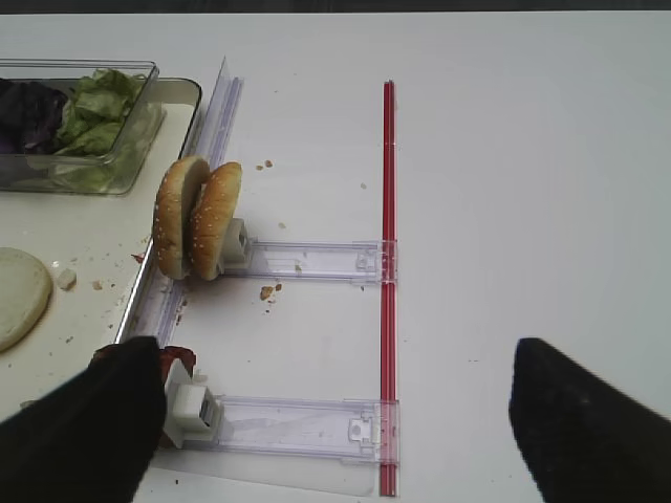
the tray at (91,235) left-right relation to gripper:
left
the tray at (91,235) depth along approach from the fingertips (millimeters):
305
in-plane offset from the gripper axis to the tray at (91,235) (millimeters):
205 left and 85 down
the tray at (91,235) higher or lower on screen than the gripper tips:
higher
